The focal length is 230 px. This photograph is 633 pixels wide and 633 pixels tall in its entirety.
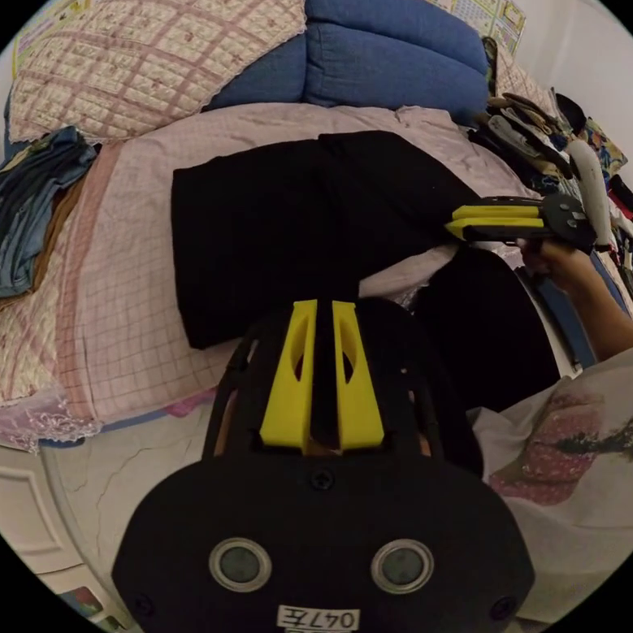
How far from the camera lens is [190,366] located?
0.341 m

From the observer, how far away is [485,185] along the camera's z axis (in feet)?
2.418

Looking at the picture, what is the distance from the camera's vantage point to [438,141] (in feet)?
2.864

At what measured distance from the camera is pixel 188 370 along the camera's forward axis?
1.114ft

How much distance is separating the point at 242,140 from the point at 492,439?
3.846 feet

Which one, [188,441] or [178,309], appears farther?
[188,441]

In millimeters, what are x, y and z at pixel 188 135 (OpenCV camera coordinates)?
(-508, -687, 632)

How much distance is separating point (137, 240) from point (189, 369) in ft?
1.086

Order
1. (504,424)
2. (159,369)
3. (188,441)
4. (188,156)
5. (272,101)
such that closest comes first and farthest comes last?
(159,369) < (504,424) < (188,156) < (272,101) < (188,441)

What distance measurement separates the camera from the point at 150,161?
0.554 m

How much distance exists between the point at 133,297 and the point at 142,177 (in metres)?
0.465

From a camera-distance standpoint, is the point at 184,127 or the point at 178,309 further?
the point at 184,127

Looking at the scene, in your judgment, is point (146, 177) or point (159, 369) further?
point (146, 177)

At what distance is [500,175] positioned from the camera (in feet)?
2.777

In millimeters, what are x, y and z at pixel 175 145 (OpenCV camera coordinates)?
(-531, -617, 602)

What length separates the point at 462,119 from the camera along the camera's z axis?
42.36 inches

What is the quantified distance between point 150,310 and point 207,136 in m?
0.718

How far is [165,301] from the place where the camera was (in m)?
0.368

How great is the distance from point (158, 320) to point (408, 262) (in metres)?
0.515

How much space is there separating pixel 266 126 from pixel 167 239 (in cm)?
64.4

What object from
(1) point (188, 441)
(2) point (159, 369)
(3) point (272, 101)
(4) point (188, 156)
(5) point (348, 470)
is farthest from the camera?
(1) point (188, 441)

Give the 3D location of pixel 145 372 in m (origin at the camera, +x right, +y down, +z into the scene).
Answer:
(-0.291, 0.098, 0.321)

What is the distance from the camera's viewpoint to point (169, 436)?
1.041 m
